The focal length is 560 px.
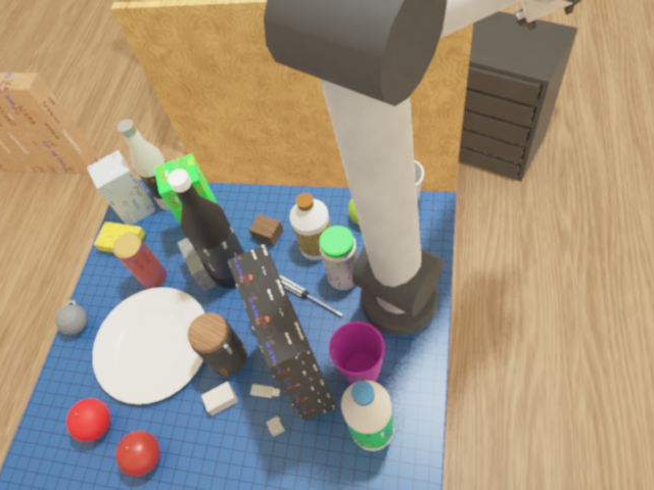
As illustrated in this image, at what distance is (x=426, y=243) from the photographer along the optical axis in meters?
1.05

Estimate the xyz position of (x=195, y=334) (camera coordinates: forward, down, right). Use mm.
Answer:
(874, 143, -209)

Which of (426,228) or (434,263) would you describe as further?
(426,228)

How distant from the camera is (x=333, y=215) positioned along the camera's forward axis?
1.11m

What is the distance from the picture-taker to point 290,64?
0.46 meters

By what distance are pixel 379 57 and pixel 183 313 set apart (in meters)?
0.75

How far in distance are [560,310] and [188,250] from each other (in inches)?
47.67

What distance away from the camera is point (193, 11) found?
1.16 m

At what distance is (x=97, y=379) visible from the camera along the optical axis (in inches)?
38.52

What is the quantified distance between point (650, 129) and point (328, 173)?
4.039ft

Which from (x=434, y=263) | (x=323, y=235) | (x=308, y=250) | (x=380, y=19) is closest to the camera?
(x=380, y=19)

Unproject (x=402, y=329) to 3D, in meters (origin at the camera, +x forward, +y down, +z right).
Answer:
(0.938, 0.141, 0.125)

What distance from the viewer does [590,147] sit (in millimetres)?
2021

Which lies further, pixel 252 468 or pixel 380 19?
pixel 252 468

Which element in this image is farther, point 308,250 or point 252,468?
point 308,250

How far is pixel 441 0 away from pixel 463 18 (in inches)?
4.19

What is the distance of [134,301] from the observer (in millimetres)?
1053

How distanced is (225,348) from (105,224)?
449mm

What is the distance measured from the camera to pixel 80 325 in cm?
101.9

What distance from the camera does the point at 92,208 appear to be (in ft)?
7.17

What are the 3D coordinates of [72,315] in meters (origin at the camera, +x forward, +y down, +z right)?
(1.009, 0.133, -0.476)

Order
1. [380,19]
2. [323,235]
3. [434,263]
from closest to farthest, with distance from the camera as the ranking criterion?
[380,19] → [434,263] → [323,235]

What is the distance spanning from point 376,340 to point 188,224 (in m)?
0.35
